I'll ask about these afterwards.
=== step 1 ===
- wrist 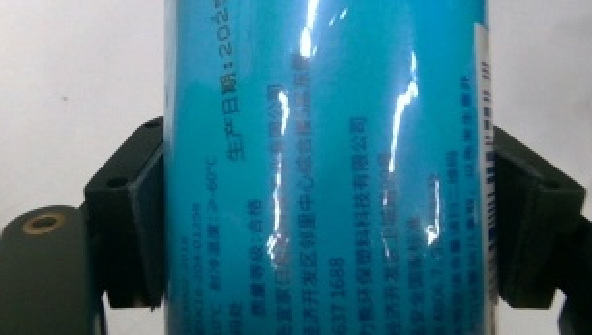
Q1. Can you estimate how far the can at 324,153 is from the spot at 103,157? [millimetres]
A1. 227

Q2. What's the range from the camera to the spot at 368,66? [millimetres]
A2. 63

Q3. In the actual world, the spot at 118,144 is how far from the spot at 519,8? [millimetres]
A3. 283

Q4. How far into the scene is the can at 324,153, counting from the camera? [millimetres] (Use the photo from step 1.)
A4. 63

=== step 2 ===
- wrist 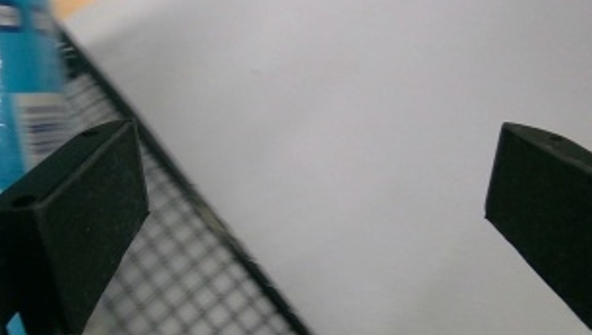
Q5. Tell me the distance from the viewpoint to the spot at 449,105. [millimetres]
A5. 295

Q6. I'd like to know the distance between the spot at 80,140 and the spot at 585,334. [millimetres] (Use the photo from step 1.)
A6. 262

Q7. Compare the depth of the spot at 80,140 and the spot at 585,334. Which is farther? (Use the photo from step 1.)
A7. spot at 80,140

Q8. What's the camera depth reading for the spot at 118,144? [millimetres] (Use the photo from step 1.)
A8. 256

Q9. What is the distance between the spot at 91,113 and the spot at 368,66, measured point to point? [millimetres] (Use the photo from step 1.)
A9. 241

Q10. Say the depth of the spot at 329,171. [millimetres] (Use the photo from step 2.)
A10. 277

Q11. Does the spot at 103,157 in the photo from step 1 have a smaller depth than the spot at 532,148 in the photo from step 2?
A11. Nope

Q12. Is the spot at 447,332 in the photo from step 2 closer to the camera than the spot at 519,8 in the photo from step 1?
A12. Yep

